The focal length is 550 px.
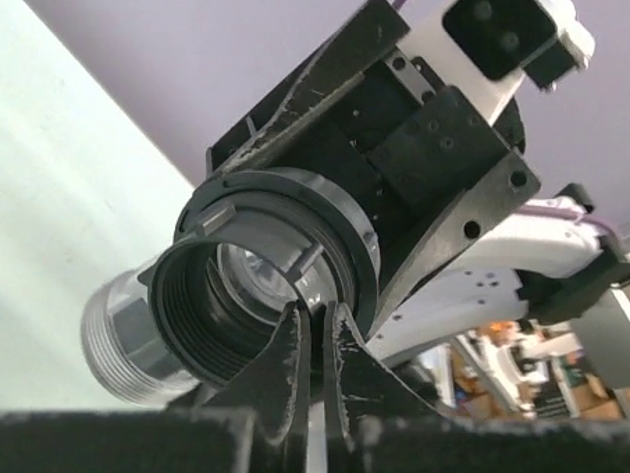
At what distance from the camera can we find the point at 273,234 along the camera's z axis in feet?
0.486

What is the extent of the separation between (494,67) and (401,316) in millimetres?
348

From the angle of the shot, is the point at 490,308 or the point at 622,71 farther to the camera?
the point at 622,71

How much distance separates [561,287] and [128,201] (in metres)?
0.492

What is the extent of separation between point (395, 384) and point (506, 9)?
20.0cm

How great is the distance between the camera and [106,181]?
64.1cm

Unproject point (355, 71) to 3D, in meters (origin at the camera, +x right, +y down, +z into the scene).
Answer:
(0.016, -0.066, 0.218)

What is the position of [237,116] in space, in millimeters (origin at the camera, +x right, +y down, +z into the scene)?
(-114, -176, 796)

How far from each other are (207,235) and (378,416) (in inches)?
3.26

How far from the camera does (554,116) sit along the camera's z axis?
2.437 ft

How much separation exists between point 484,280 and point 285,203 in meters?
0.432

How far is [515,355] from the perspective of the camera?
60.12 inches

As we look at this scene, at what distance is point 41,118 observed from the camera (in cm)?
60.3

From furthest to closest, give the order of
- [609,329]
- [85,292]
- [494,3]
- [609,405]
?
[609,405] → [609,329] → [85,292] → [494,3]

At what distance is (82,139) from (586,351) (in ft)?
3.451

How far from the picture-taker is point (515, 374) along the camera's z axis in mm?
1498

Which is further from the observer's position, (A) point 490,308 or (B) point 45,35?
(B) point 45,35

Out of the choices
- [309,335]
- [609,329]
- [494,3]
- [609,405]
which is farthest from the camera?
[609,405]

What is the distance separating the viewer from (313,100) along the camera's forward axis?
0.205 metres

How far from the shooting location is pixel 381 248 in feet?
0.824

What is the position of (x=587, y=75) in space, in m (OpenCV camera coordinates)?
(0.363, -0.214, 0.712)

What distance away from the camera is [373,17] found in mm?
226
